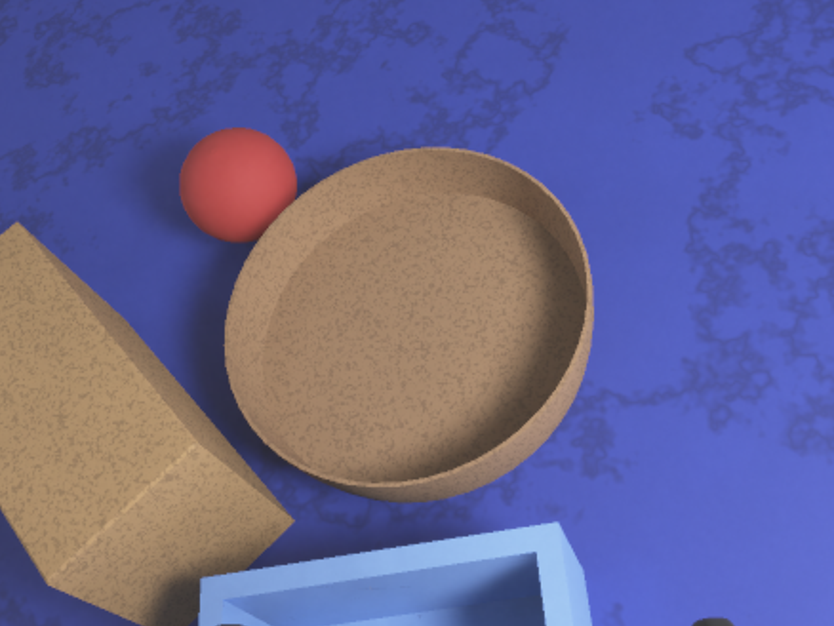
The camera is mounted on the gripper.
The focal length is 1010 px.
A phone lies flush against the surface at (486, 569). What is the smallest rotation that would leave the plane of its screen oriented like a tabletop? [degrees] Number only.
90

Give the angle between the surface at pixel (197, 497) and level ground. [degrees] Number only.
90

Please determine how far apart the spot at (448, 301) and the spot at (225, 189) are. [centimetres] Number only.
8.7

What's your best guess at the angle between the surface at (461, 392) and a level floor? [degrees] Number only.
0

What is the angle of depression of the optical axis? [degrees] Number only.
58

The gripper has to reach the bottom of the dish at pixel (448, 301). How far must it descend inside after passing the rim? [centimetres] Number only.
2.3

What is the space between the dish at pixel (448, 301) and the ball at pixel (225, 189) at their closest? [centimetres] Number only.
0.7

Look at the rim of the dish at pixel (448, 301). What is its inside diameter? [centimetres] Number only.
12.0

